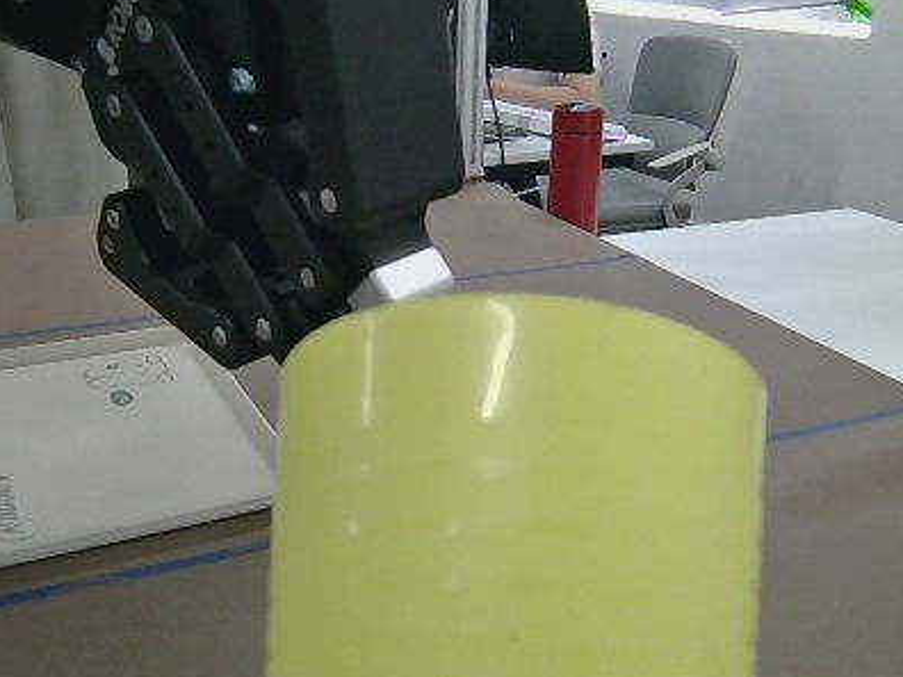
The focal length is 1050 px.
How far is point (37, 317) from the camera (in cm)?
95.2
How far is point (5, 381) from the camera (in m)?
0.816
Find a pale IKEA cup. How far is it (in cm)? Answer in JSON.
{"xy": [521, 491], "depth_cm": 12.2}
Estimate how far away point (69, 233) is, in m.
1.213
